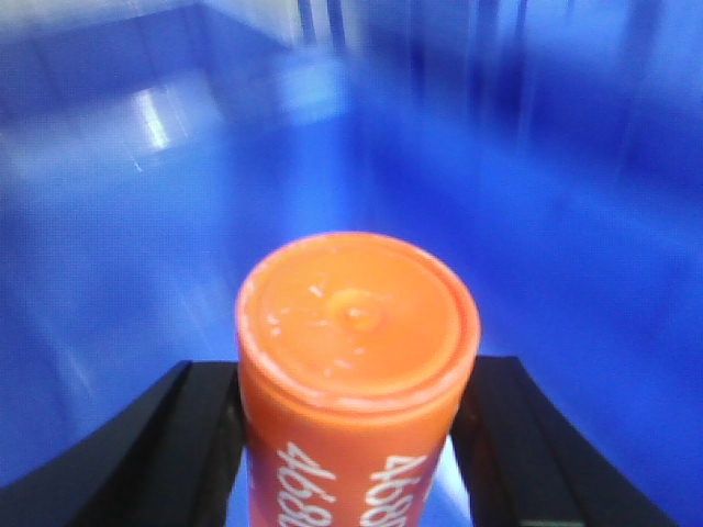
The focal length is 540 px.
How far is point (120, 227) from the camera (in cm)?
36.8
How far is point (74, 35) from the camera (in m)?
0.688
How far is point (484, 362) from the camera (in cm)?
10.6
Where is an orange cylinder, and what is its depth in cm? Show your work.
Pixel: (357, 326)
Endpoints: (240, 379), (466, 379)
Size in pixels = 466 - 240 = 226 px
Real size ≈ 3.7 cm
Distance = focal length * real size / size in pixels = 540 * 3.7 / 226 = 8.8 cm
